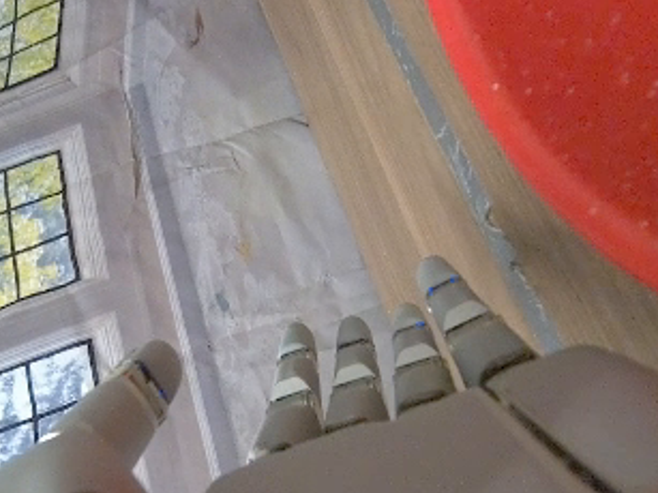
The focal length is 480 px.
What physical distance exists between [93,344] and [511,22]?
1.541ft

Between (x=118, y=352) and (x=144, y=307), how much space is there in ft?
0.162

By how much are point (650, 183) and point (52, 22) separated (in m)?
0.745

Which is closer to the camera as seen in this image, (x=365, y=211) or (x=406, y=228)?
(x=406, y=228)

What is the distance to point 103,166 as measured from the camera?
0.541 m

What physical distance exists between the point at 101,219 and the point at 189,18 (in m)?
0.270

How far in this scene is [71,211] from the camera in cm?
51.7

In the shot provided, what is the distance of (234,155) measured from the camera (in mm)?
553

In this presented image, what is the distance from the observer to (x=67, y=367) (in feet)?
1.461

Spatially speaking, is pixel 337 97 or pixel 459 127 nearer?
pixel 459 127

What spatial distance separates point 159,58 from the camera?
0.598 m

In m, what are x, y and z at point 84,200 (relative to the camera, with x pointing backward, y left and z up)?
(-0.523, 0.280, 0.048)

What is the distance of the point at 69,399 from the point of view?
0.432 m

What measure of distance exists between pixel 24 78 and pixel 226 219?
1.110ft

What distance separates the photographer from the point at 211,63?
23.54 inches

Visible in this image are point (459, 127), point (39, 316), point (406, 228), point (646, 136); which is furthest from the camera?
point (39, 316)

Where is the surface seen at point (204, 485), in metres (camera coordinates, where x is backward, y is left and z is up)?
(-0.407, 0.115, -0.202)

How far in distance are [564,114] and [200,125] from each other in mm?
528

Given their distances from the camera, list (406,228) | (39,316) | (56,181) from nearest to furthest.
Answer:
(406,228)
(39,316)
(56,181)

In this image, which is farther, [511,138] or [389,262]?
[389,262]

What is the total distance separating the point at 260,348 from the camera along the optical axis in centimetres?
46.4

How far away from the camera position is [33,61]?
2.001 feet

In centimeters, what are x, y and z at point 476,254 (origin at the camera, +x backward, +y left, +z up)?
(-25.4, -7.3, -0.5)
